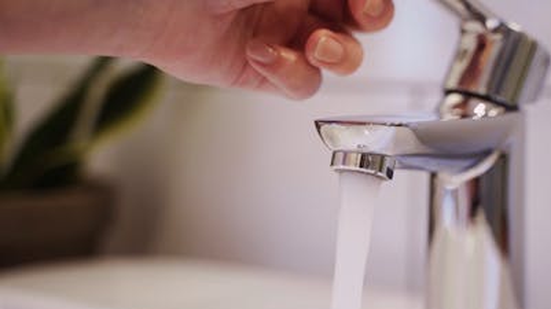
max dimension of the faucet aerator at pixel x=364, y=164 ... 2.6cm
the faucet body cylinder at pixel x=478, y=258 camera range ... 61.6cm
